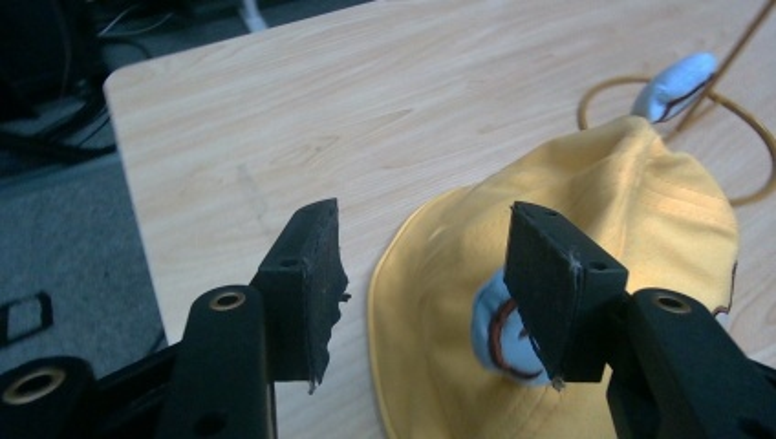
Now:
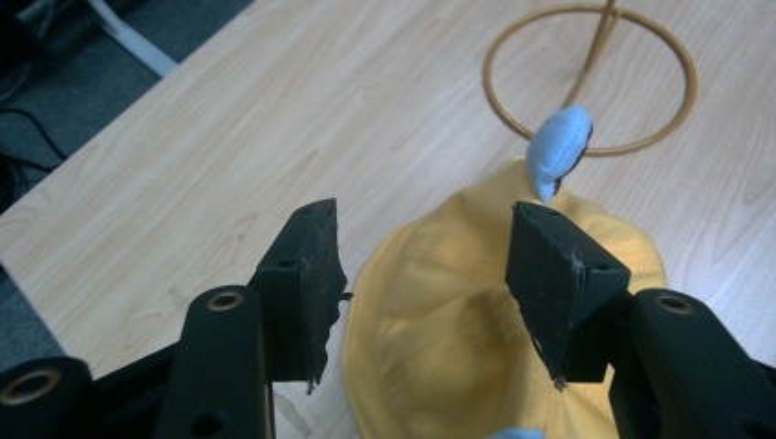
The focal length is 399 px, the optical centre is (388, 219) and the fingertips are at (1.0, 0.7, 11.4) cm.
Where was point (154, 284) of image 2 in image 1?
[228, 157]
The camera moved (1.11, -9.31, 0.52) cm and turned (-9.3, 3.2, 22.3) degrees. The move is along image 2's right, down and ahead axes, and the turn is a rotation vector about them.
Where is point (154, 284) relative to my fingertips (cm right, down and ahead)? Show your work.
In image 1: (228, 157)
Lens distortion: small
Without the rotation = (228, 157) rotated by (9.3, -3.2, -22.3) degrees = (172, 162)
Disparity in y = 162 - 284 = -122 px
Pixels from centre = 162 - 219 = -57 px
Depth = (focal length * move down - pixels from centre * move ahead) / disparity = (399 * (-9.31) - (-57) * 0.52) / (-122) = (-3714.69 - (-29.64)) / (-122) = -3685.05 / (-122) = 30.2 cm
Right of the camera ~ -17.9 cm
Down from the camera ~ 4.9 cm
From the fingertips = (right, down, depth) - fingertips = (-17.9, 4.9, 30.2) - (1.0, 0.7, 11.4) = (-18.9, 4.2, 18.8) cm
Would the fingertips close on that exact spot? no
